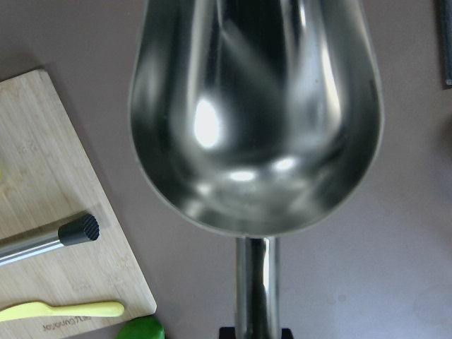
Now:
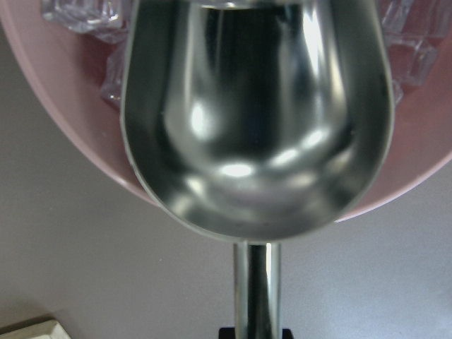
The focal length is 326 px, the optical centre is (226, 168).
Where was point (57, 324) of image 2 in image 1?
[46, 71]
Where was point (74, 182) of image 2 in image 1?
out of view
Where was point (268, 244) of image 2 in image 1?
moved
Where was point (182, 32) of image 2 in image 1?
out of view
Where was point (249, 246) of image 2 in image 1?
moved
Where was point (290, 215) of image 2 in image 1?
moved
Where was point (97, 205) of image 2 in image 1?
out of view
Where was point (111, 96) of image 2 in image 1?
out of view
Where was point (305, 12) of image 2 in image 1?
out of view
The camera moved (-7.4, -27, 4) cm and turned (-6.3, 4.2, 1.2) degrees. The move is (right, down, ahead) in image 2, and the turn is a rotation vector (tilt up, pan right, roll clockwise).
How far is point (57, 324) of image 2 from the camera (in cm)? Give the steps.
In image 1: (46, 71)
Lens distortion: small
Corrected for the turn = (46, 71) rotated by (6.3, -4.2, -1.2) degrees = (3, 29)
Disparity in y = 29 - 324 = -295 px
Pixels from centre = 29 - 168 = -139 px
Depth = (focal length * move down - pixels from centre * move ahead) / disparity = (326 * (-27) - (-139) * 4) / (-295) = (-8802 - (-556)) / (-295) = -8246 / (-295) = 28.0 cm
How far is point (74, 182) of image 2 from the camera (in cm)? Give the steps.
In image 1: out of view, so can't triangulate
Depth: about 23.6 cm
